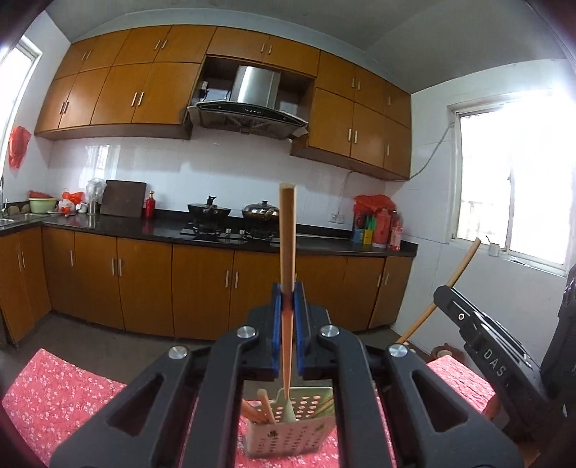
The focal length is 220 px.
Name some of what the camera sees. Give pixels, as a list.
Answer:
- holder [288, 432]

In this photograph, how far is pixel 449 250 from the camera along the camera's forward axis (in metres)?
1.385

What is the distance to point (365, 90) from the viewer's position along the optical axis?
1.546 m

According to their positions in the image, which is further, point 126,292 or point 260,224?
point 260,224

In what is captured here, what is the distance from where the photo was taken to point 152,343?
3.696 feet

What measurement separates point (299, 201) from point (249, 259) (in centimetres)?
82.6

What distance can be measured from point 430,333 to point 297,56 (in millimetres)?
2489

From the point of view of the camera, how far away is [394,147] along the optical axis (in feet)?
5.638

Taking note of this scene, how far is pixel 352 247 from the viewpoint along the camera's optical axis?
167.5 cm

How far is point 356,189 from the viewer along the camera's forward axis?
2.063m

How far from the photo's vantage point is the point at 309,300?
1458 mm

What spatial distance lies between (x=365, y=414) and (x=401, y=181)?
2.267m

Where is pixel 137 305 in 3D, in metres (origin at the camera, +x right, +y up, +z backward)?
(-0.933, -0.443, -1.101)

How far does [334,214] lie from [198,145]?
4.408 feet

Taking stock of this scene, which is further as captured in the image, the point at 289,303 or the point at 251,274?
the point at 251,274

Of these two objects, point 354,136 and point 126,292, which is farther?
point 354,136

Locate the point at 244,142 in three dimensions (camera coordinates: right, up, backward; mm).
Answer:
(-351, 756, -1684)

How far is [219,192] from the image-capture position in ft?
5.532
